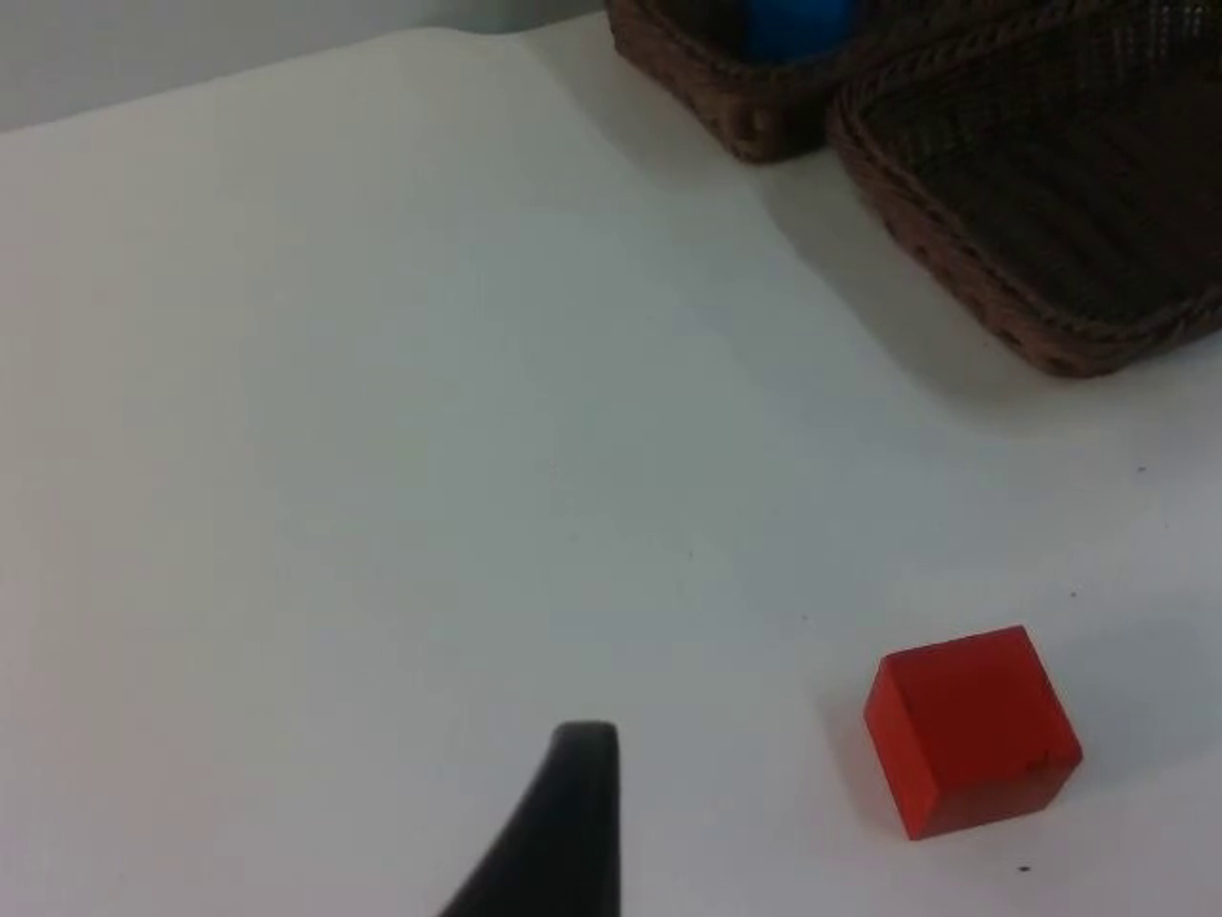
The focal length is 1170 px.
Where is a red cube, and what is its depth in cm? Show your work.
Position in the image: (970, 730)
Endpoints: (877, 754), (1062, 707)
Size in the image = √((1062 − 877)² + (754 − 707)²) = 191 px
True size ≈ 6.7 cm
Distance = focal length × true size / size in the image = 1170 × 6.7 / 191 = 41.0 cm
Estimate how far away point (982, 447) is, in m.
0.50
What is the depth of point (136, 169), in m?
0.62
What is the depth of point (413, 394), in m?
0.53
